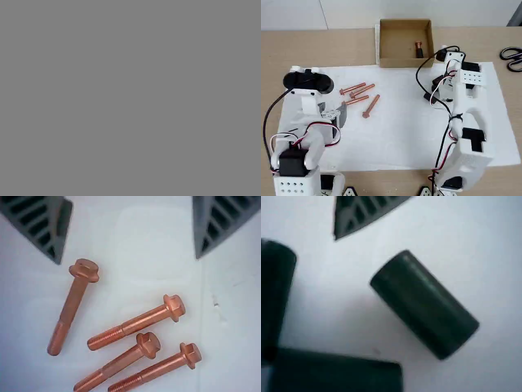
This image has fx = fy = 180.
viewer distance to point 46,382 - 23.6 cm
